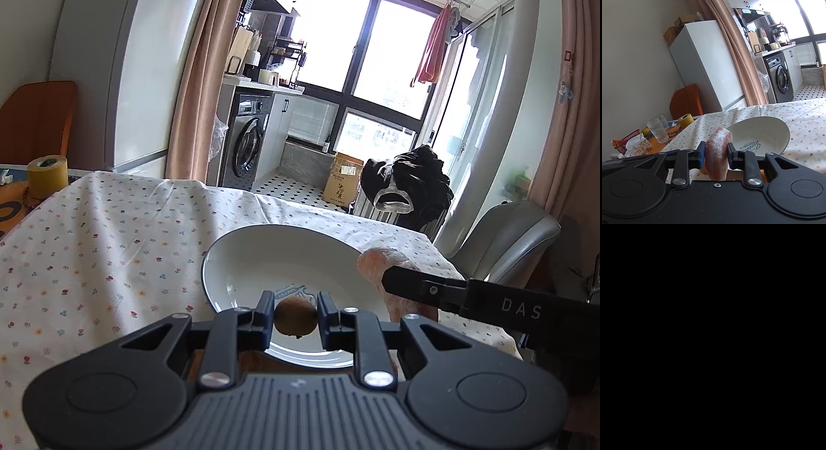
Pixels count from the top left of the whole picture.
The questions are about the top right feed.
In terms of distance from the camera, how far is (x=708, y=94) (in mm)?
1179

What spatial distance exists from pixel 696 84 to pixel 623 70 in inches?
33.00

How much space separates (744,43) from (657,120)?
1.10 meters

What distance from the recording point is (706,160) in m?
0.11

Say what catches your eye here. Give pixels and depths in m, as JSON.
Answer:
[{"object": "plastic-wrapped orange-pink fruit", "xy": [718, 151], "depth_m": 0.114}]

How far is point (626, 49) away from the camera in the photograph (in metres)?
1.06

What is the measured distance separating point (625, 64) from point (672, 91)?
65.4cm

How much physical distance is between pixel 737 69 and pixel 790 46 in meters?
1.46

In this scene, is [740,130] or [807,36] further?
[807,36]

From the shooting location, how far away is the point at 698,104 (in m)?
1.16

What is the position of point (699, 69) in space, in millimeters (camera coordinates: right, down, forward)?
(-129, -378, 1089)

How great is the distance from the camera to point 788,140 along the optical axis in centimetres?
22.9

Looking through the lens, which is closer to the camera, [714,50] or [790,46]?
[714,50]

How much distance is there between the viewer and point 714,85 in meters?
1.09

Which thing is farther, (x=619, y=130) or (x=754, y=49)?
(x=754, y=49)

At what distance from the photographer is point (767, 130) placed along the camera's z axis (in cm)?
32.9

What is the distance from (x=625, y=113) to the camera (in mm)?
1114

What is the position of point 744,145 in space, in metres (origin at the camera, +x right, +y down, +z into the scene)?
(0.082, 0.090, 0.332)
